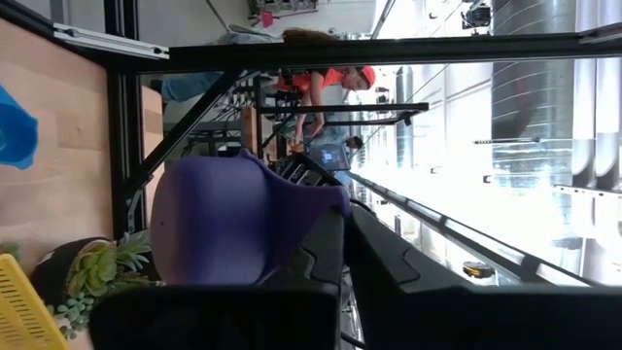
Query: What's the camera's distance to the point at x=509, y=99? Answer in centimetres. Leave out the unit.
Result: 221
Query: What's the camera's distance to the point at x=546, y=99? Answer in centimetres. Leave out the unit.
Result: 193
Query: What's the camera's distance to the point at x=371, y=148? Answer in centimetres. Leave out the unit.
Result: 412
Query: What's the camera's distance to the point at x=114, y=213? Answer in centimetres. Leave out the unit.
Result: 54
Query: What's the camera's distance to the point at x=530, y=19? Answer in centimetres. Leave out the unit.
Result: 197
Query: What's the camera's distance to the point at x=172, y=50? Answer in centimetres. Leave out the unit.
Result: 53
